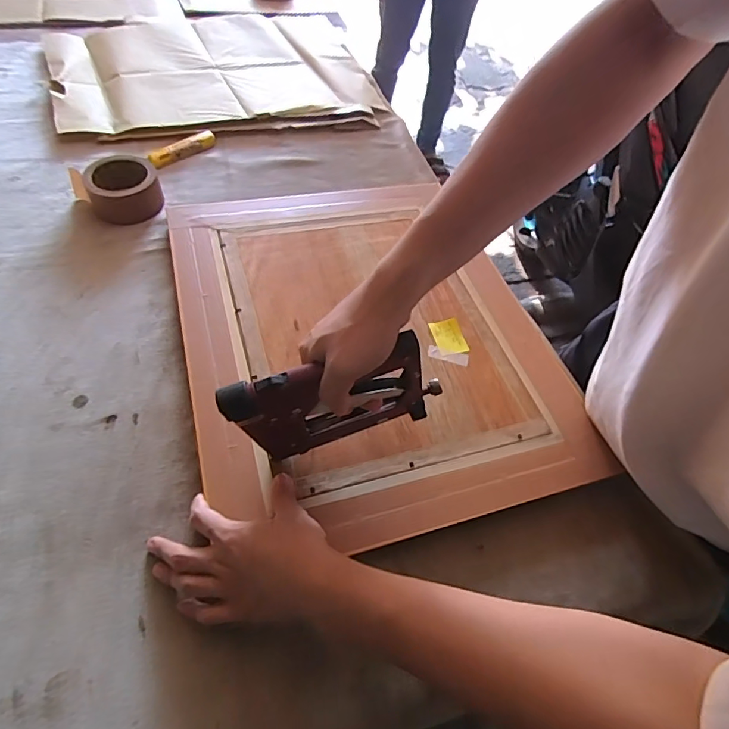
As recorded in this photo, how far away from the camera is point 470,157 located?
0.335 m

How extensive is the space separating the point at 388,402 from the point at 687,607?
362mm

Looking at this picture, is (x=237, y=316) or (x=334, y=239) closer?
(x=237, y=316)

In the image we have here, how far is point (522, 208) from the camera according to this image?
1.136 feet

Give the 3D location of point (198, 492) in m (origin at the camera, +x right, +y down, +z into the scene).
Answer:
(-0.159, 0.123, 0.457)

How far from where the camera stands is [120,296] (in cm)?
59.4

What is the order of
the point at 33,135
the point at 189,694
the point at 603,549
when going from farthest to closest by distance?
the point at 33,135, the point at 603,549, the point at 189,694

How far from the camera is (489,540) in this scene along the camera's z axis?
462 millimetres

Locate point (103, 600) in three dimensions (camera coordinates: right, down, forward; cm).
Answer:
(-22.0, 19.9, 40.1)

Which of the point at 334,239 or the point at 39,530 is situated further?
the point at 334,239

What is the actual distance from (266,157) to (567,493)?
700 mm

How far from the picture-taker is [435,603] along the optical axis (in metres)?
0.317

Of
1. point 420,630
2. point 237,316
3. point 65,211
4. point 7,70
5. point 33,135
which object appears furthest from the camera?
point 7,70

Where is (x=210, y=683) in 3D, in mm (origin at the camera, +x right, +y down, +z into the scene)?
(-119, 247, 369)

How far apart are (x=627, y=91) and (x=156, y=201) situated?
1.977 ft

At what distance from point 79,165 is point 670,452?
0.881 m

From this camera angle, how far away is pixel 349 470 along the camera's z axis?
0.474 m

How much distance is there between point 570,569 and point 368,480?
0.209m

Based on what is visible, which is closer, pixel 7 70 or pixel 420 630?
pixel 420 630

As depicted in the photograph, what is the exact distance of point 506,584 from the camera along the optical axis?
441mm

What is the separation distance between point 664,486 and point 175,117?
2.948ft

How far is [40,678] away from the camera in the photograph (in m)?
0.365

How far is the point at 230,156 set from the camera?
0.801 metres
